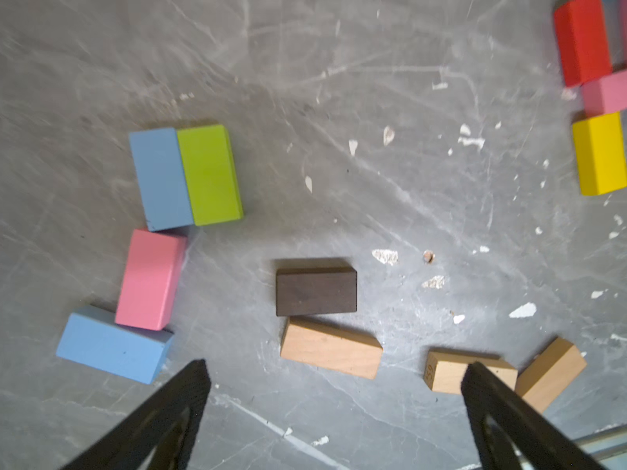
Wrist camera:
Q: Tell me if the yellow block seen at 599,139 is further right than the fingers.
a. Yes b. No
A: a
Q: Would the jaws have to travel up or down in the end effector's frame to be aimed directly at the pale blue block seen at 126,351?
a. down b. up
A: a
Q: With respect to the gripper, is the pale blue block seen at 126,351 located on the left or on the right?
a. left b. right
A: a
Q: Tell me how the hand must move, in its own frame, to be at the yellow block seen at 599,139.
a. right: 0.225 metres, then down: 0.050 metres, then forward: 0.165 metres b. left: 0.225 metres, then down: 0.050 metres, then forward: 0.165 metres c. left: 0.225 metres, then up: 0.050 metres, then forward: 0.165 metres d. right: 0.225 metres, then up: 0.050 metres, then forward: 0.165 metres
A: d
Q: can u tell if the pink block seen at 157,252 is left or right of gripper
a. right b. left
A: b
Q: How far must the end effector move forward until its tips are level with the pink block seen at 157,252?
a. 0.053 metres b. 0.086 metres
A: b
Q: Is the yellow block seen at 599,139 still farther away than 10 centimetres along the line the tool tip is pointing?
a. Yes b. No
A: a
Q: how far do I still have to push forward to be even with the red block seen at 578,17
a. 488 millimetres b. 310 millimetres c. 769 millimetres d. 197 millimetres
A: d
